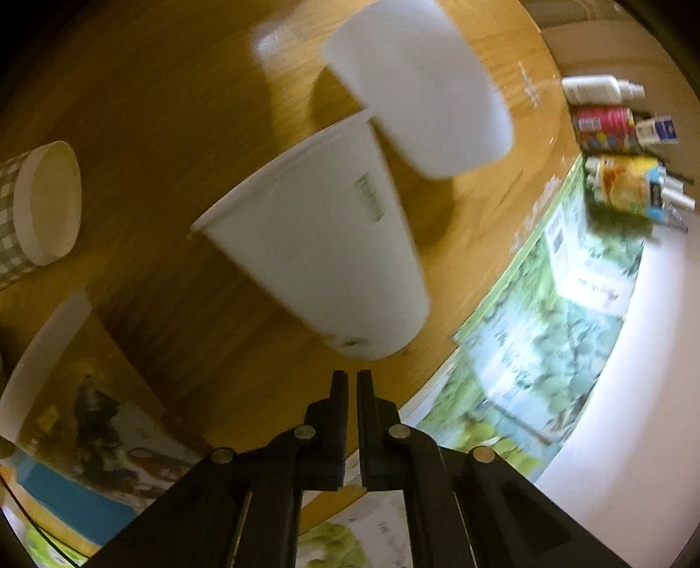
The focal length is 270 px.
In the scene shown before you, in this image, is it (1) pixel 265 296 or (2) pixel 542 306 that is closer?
(1) pixel 265 296

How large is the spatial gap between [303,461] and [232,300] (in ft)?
0.277

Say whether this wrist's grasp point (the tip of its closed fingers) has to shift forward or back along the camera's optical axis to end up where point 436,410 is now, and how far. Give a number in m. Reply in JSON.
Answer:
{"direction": "forward", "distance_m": 0.083}

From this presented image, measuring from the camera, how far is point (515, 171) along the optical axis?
0.175 metres

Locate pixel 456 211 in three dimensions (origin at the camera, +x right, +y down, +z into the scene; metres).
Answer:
(0.068, -0.064, 0.161)

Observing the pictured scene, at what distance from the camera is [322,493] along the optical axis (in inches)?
7.60

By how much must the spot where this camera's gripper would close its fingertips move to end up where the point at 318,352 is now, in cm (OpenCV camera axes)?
(-2.1, -1.1, 2.2)

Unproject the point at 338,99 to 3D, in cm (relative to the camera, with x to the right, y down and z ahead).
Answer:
(-0.8, -10.9, 11.1)

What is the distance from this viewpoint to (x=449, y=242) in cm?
16.6

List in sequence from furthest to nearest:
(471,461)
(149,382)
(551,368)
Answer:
1. (551,368)
2. (149,382)
3. (471,461)

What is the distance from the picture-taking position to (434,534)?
4.1 centimetres

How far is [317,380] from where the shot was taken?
0.156 m

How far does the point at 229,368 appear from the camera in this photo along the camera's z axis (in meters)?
0.131

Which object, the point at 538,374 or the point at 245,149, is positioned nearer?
the point at 245,149

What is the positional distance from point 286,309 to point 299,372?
3.9cm

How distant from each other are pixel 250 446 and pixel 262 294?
0.334 feet

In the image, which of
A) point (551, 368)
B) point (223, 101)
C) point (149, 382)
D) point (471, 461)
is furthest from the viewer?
point (551, 368)

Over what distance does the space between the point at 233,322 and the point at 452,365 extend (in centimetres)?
16.3

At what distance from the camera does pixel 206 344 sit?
12.3 cm

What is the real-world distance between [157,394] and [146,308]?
2.01 inches

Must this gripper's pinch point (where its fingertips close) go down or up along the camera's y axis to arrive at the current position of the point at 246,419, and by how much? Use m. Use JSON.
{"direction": "down", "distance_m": 0.031}

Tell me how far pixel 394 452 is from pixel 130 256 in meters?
0.138

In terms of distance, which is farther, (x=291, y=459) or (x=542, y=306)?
(x=542, y=306)

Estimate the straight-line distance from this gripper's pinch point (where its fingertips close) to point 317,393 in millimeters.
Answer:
41

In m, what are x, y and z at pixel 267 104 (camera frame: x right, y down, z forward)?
(-0.042, -0.098, 0.098)

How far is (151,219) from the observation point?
0.094 meters

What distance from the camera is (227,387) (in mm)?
134
